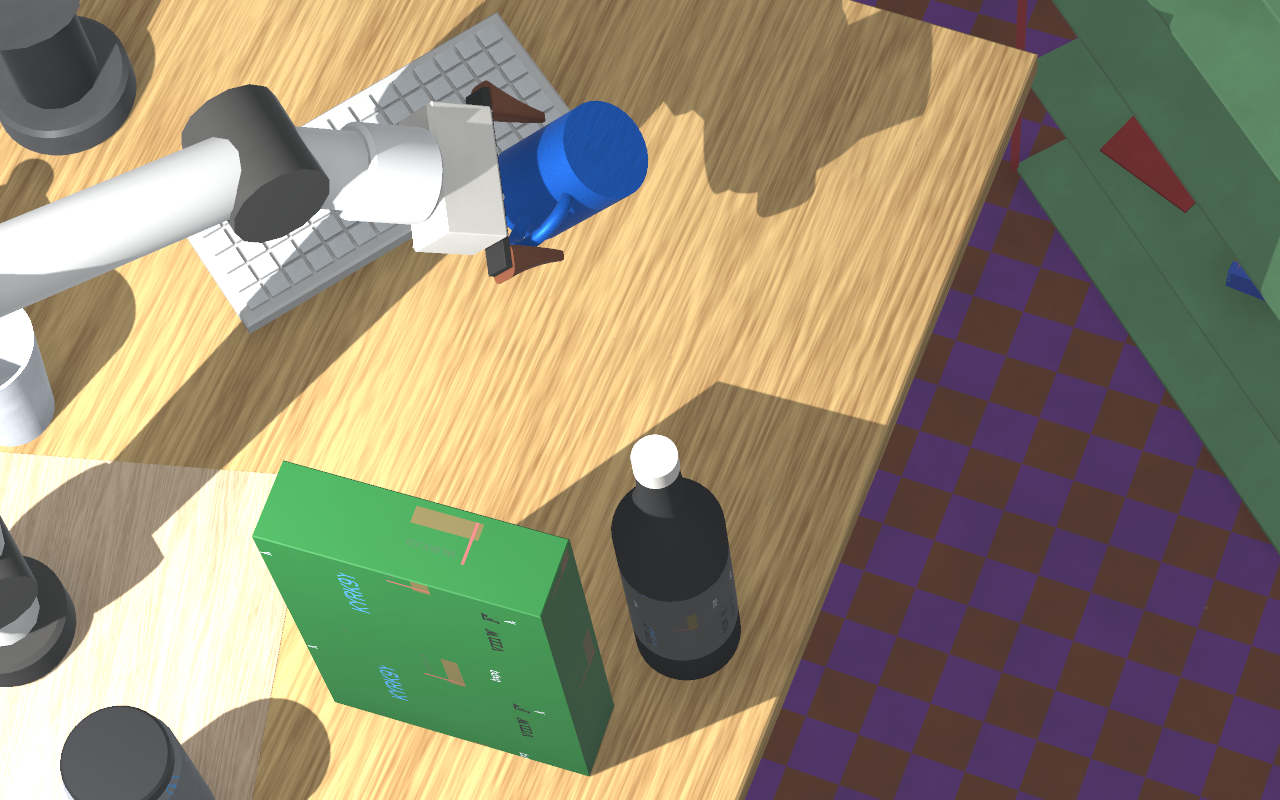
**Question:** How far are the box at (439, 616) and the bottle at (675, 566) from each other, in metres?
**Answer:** Roughly 0.16 m.

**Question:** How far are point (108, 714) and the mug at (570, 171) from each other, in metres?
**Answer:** Roughly 0.48 m.

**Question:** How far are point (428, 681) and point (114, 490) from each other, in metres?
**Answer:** Roughly 0.34 m.

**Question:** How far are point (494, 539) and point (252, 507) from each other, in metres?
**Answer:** Roughly 0.41 m.

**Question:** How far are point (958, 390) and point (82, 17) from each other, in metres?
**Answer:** Roughly 0.99 m.

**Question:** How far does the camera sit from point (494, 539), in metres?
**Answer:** Roughly 1.94 m.

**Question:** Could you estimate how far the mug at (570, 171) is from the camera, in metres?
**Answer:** Roughly 2.13 m.

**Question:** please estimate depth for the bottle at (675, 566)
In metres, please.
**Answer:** Roughly 2.03 m.

